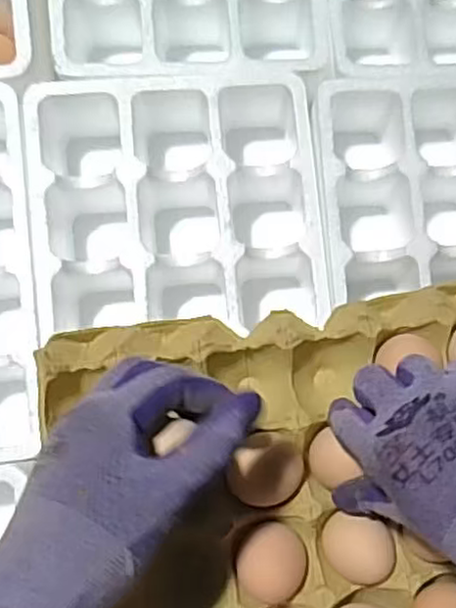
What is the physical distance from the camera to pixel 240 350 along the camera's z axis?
0.407m

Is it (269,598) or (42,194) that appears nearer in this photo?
(269,598)

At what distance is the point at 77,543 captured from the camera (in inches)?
10.65

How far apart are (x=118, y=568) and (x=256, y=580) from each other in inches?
4.93

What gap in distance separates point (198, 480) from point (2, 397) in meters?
0.264

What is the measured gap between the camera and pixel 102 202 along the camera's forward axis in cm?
53.6

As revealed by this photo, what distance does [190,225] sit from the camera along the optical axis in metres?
0.514

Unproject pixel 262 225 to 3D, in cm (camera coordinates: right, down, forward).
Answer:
(2.8, -5.9, 51.9)

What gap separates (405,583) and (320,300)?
18.4 centimetres

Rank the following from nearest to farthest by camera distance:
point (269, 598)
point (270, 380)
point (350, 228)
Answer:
point (269, 598)
point (270, 380)
point (350, 228)

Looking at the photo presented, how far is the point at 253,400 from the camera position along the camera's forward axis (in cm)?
30.5

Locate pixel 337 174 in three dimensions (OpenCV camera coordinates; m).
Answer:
(0.074, -0.086, 0.453)

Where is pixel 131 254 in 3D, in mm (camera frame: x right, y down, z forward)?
(-60, -31, 451)

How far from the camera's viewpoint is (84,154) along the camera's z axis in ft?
1.749

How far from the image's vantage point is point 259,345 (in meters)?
0.404

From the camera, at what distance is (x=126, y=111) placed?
1.533 feet

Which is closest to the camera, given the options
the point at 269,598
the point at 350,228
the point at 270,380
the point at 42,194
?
the point at 269,598

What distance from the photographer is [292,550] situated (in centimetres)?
38.2

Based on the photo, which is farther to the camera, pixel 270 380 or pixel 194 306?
pixel 194 306

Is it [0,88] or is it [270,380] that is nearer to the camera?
[270,380]

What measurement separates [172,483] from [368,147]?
33.1 cm

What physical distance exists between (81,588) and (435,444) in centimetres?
15.8

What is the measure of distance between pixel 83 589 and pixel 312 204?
0.281m
